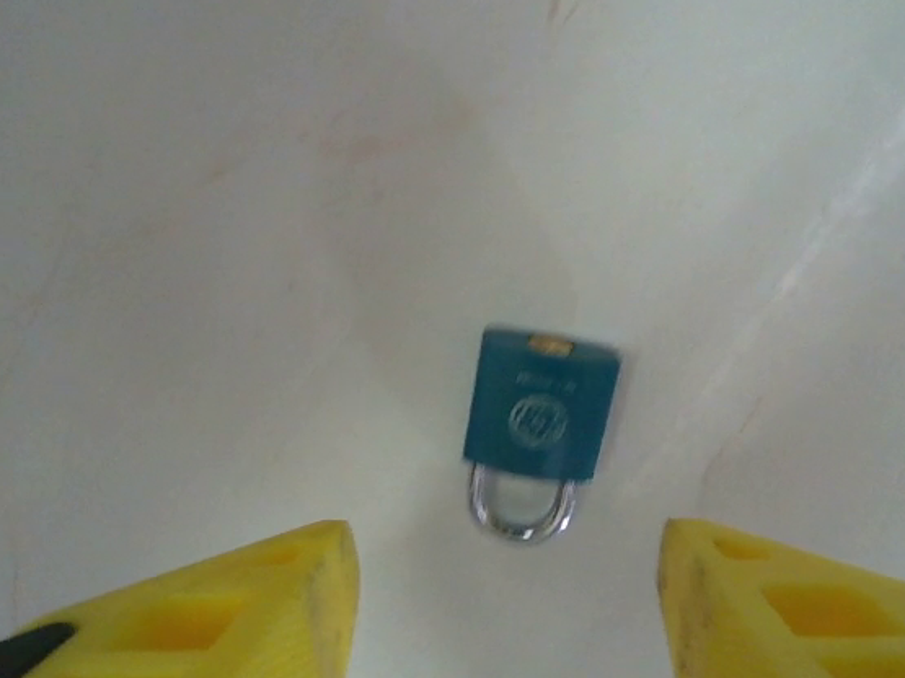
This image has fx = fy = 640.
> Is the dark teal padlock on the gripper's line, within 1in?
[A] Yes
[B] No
A
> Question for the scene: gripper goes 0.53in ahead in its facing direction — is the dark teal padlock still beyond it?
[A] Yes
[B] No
A
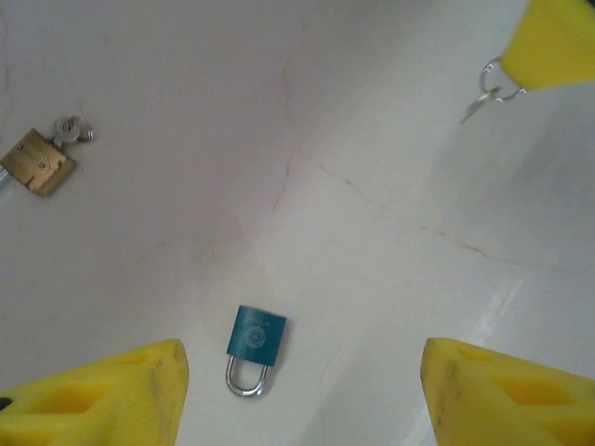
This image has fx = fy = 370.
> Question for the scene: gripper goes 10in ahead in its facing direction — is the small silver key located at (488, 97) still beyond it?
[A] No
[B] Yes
A
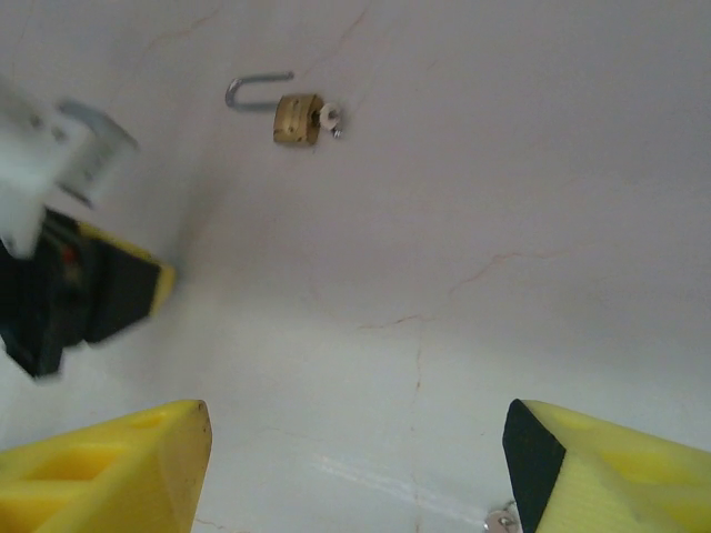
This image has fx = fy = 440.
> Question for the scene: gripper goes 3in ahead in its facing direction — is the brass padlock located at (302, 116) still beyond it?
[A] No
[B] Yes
B
